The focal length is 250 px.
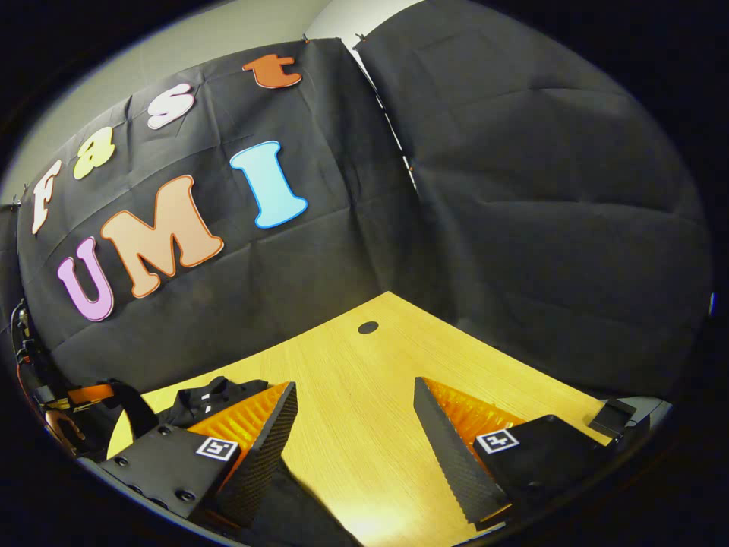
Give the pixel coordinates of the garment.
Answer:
[206,397]

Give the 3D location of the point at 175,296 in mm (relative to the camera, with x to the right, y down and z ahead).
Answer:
(-555, 62, 581)

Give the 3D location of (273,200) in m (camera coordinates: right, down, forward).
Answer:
(-0.258, -0.249, 0.671)

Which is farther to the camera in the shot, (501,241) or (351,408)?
(501,241)

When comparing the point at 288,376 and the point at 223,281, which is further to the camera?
the point at 223,281

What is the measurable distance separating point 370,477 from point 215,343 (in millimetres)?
641

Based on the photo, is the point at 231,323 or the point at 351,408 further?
the point at 231,323

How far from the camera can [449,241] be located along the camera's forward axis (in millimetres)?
890

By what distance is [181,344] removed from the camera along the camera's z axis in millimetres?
594

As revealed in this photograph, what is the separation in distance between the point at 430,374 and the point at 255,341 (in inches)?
21.74

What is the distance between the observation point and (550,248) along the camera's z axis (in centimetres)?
55.9

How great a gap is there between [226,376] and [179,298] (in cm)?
29.8

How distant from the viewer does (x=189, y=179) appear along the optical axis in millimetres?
554

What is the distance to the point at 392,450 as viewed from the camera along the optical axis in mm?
251

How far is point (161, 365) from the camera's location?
0.563 meters

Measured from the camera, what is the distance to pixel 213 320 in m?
0.636

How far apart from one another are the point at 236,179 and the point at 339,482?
2.686ft

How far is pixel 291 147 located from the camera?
66.5cm
